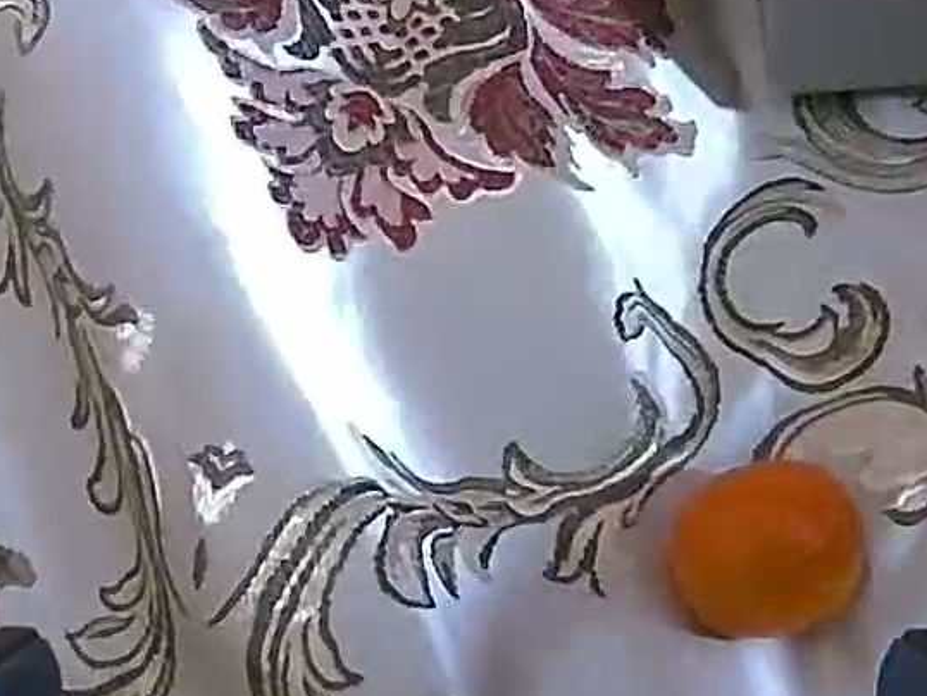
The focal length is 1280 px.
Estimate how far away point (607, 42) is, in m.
0.334
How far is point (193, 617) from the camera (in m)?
0.224
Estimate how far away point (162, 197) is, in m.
0.267
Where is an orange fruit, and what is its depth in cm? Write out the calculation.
Pixel: (764, 552)
Edges: (660, 553), (870, 545)
Size in the image = sqrt((870 - 660)^2 + (553 - 545)^2) = 210 px
Physical size ≈ 4.2 cm
Depth = focal length * physical size / size in the image = 1280 * 4.2 / 210 = 25.6 cm
